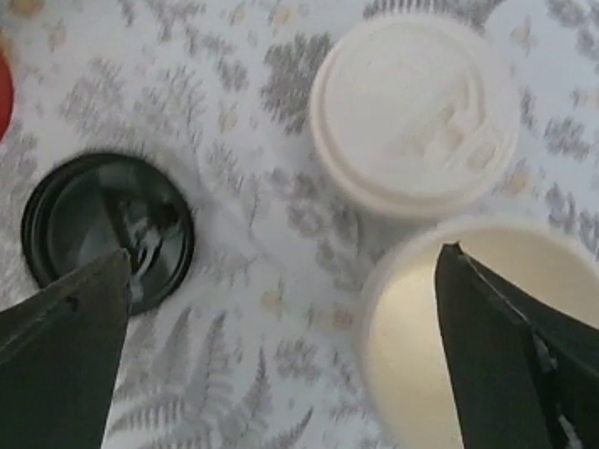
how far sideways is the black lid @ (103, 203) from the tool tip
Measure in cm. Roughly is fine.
Left: 10 centimetres
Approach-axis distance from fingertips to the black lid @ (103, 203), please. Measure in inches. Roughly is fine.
Roughly 6 inches
